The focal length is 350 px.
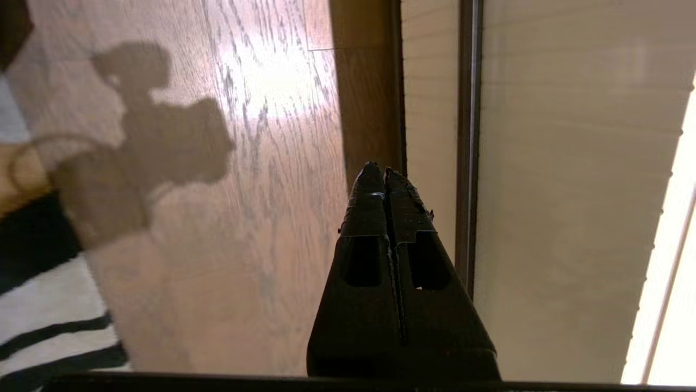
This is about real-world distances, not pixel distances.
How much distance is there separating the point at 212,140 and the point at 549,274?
1.426ft

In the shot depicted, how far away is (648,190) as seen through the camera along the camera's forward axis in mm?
185

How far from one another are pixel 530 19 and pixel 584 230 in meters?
0.15

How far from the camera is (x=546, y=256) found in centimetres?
26.0

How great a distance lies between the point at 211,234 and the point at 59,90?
0.26 metres

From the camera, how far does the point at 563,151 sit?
231mm

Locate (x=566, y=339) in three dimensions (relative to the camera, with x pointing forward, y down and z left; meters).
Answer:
(0.256, 0.105, -0.161)

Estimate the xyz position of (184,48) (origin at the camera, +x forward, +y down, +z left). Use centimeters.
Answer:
(44.7, -19.2, 21.2)

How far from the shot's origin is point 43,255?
0.46 meters

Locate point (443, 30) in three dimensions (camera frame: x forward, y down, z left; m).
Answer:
(0.327, -0.157, -0.089)

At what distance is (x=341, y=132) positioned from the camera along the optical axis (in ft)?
1.78

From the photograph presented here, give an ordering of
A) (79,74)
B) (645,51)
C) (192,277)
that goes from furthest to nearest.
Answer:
(192,277), (79,74), (645,51)

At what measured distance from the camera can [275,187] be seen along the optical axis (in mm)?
540

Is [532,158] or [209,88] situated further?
[209,88]

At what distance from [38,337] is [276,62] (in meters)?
0.51

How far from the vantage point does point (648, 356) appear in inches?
8.59

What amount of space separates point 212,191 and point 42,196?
0.20 metres

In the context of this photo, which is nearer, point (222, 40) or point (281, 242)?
point (222, 40)

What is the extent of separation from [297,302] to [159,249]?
0.795 feet

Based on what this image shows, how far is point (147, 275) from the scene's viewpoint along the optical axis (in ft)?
1.69

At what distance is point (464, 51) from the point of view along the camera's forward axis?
0.941ft

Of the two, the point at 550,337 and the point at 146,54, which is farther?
the point at 146,54

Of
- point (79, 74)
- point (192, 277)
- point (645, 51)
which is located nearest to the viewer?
point (645, 51)
